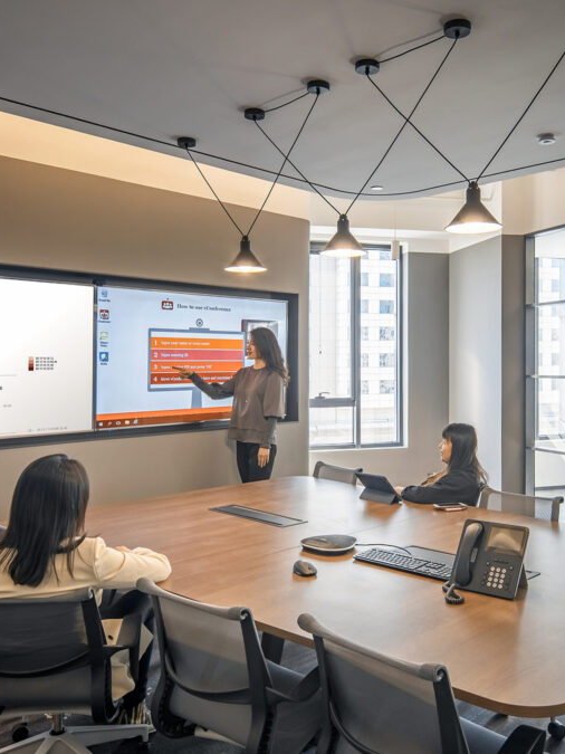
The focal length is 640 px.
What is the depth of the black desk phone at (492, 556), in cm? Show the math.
Opposite edges: (487, 521), (487, 596)
Actual size parallel to the image plane ≈ 24.5 cm
Size in the image = 596 - 521 = 75 px
Distance from the camera = focal length * actual size / size in the image = 640 * 24.5 / 75 = 209.1 cm
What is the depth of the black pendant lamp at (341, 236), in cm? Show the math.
Opposite edges: (320, 252), (364, 252)
Actual size parallel to the image plane ≈ 26.6 cm
Size in the image = 364 - 320 = 44 px
Distance from the camera = focal length * actual size / size in the image = 640 * 26.6 / 44 = 386.9 cm
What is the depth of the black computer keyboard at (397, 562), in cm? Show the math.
Opposite edges: (358, 550), (452, 570)
Actual size parallel to the image plane ≈ 35.1 cm
Size in the image = sqrt((452 - 358)^2 + (570 - 550)^2) = 96 px
Distance from the camera = focal length * actual size / size in the image = 640 * 35.1 / 96 = 234.0 cm
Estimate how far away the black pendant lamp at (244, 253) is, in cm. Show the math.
Opposite edges: (224, 269), (266, 269)
Actual size parallel to the image plane ≈ 27.7 cm
Size in the image = 266 - 224 = 42 px
Distance from the camera = focal length * actual size / size in the image = 640 * 27.7 / 42 = 422.1 cm
